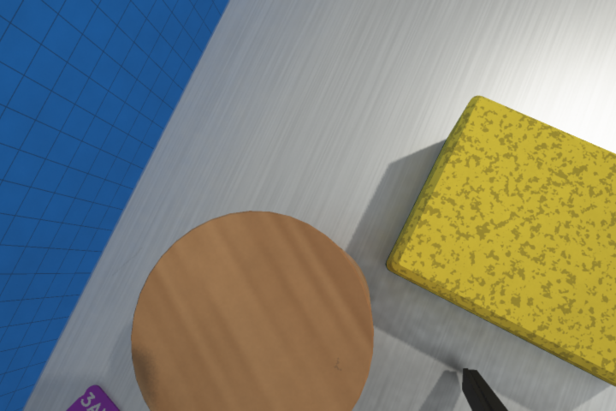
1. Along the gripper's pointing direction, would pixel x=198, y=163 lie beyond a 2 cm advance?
Yes
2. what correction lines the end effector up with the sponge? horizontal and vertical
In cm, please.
6.2 cm right; 5.3 cm up
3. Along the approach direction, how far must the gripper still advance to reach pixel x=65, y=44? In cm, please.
28.5 cm
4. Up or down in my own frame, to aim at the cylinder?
Up
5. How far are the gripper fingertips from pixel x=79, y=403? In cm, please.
10.1 cm
